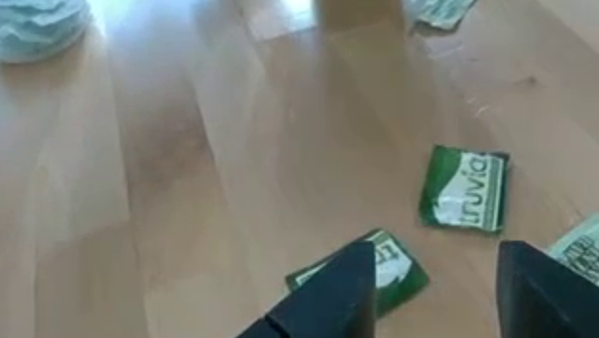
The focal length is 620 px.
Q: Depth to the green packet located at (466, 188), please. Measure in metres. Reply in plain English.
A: The camera sees the green packet located at (466, 188) at a depth of 0.299 m.
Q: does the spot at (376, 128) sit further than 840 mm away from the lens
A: No.
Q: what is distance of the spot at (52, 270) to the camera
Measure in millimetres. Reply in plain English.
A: In camera coordinates, the spot at (52, 270) has a depth of 305 mm.
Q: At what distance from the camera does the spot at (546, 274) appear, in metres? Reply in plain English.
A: The camera sees the spot at (546, 274) at a depth of 0.086 m.
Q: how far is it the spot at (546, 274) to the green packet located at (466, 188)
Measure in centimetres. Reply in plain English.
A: The vector from the spot at (546, 274) to the green packet located at (466, 188) has a length of 21.8 cm.
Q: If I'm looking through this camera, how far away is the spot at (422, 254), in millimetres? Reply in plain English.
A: The estimated depth of the spot at (422, 254) from the camera is 277 mm.
